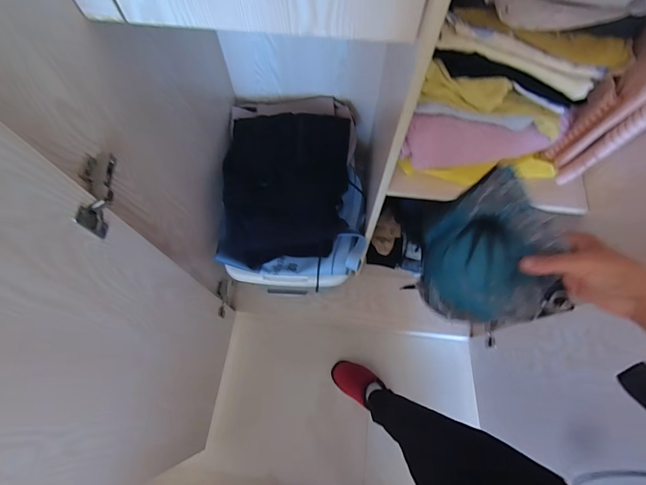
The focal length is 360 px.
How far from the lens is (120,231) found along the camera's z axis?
502mm

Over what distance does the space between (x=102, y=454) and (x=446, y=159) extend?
732 mm

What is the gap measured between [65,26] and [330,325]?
3.232ft

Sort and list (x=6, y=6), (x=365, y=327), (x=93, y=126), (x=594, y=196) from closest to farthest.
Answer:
(x=6, y=6) < (x=93, y=126) < (x=594, y=196) < (x=365, y=327)

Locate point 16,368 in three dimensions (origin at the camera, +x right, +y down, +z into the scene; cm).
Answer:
(-31.9, 13.0, 37.0)

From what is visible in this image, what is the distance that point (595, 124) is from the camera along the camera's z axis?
1.806 feet

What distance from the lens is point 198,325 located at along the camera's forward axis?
82.9 cm

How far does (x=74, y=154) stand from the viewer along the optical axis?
427mm

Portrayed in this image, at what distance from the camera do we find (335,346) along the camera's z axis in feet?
3.88

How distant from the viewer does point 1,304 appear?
346mm

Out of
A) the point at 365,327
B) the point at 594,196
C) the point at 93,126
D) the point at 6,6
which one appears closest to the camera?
the point at 6,6

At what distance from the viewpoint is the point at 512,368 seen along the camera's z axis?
0.86 metres

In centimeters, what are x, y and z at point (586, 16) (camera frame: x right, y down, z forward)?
(35.8, -30.7, 48.3)

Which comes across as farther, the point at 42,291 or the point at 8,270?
the point at 42,291

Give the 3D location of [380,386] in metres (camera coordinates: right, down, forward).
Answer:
(0.178, 0.441, 1.095)

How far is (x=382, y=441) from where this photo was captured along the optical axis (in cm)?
105.1

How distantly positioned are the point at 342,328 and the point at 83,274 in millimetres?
857

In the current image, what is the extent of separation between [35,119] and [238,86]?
64.7cm

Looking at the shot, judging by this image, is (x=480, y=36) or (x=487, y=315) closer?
(x=487, y=315)

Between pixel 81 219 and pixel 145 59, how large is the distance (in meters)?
0.29

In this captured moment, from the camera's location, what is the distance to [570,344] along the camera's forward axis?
2.159 feet

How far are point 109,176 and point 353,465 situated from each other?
1.10m

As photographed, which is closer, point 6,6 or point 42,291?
point 6,6
